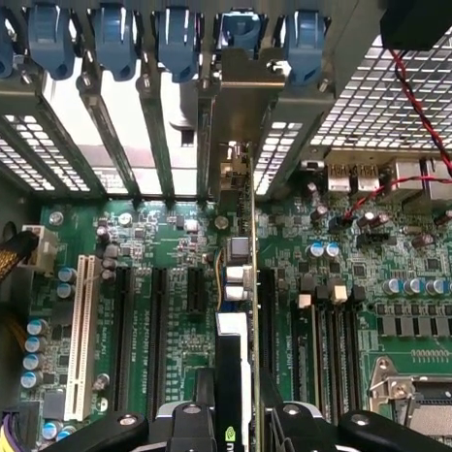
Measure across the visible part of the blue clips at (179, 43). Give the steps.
Physical size ≈ 1.2 cm
Edge pixels: (158, 45), (196, 43)
Size in pixels = √((196 − 158)² + (45 − 43)²) = 38 px
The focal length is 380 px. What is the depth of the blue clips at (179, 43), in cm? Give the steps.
Distance = focal length × physical size / size in pixels = 380 × 1.2 / 38 = 12.0 cm
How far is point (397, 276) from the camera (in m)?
0.228
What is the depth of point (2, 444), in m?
0.172
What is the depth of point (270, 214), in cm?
23.6
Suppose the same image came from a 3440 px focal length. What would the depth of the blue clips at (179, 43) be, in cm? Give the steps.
Distance = focal length × physical size / size in pixels = 3440 × 1.2 / 38 = 108.6 cm
